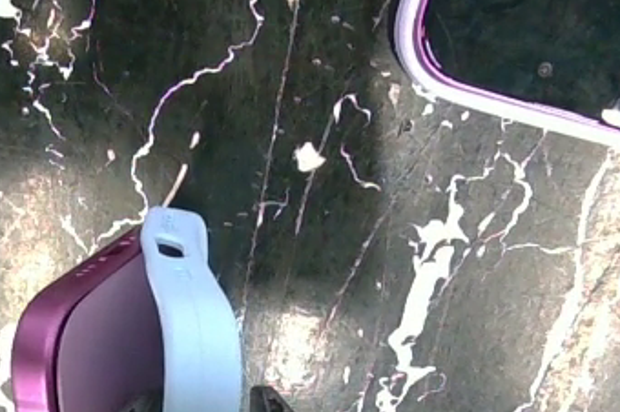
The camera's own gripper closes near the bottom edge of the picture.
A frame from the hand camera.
[request] Say whether the magenta phone at pixel column 86, row 349 is less than 74 mm from the pincer tips. Answer yes or no.
[reply] yes
